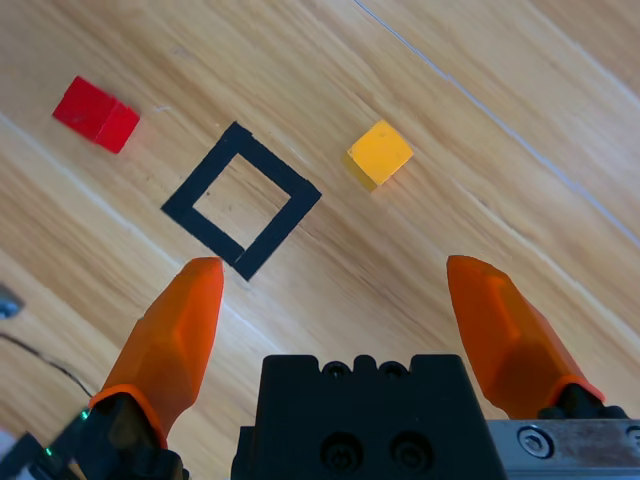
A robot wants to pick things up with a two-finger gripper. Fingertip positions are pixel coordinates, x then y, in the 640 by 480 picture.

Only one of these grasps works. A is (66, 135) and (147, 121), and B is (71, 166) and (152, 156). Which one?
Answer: A

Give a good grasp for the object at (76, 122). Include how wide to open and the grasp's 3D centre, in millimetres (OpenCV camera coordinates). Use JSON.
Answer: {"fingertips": [[91, 153], [115, 87]], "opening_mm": 61, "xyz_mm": [-187, -111, 336]}

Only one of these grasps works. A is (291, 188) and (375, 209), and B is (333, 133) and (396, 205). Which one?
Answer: B

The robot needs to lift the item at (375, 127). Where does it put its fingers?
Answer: [[331, 156], [416, 169]]

